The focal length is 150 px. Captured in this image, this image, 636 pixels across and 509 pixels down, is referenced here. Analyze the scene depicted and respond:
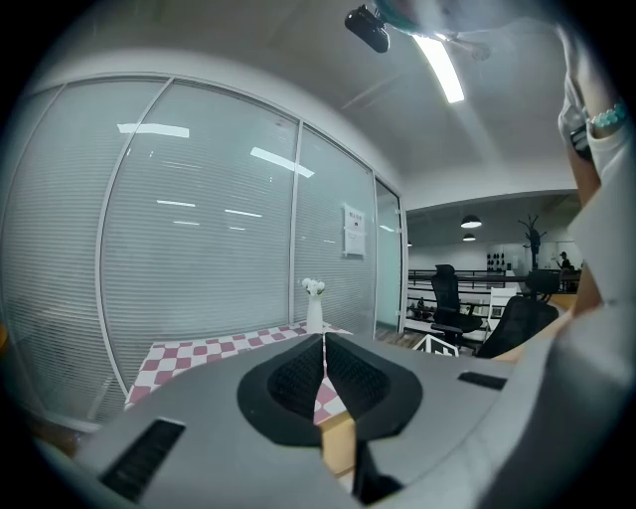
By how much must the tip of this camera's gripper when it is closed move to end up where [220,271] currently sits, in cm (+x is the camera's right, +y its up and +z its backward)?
(-53.8, -3.5, -60.2)

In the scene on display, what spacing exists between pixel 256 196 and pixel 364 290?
1.312 metres

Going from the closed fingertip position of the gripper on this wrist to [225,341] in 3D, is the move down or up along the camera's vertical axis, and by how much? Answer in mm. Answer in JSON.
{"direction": "down", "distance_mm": 378}

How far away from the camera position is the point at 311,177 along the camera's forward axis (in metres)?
1.121

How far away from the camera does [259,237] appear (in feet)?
2.829

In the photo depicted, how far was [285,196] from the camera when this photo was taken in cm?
97.9

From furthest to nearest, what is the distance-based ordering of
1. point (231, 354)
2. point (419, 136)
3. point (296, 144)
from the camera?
point (419, 136) > point (296, 144) > point (231, 354)

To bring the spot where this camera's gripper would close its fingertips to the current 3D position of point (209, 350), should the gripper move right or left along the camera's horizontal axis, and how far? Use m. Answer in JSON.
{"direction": "left", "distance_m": 0.503}

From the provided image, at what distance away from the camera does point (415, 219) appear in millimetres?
3798

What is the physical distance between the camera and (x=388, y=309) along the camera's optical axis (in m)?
1.992

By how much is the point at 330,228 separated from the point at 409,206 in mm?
2037

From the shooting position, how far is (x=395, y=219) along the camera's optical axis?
7.313ft

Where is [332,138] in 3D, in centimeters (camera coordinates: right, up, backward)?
(12.7, 115.4, -125.6)

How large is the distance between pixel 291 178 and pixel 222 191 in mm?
493

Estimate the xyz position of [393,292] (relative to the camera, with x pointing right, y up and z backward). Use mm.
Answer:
(1103, -562, -2084)

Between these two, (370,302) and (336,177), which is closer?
(336,177)

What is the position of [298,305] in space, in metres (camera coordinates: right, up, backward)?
(-0.145, -0.350, -1.005)

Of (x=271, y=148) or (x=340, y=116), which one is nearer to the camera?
(x=271, y=148)

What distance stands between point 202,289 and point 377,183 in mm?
2197

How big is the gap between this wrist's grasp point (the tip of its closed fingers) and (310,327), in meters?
0.760

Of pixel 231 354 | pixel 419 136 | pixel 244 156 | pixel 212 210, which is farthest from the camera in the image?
pixel 419 136

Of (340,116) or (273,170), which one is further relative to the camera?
(340,116)

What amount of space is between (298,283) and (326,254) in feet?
1.092

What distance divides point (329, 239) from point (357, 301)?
70.1 cm

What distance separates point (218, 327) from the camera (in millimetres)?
677

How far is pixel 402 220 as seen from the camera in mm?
2338

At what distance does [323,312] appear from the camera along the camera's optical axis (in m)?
1.147
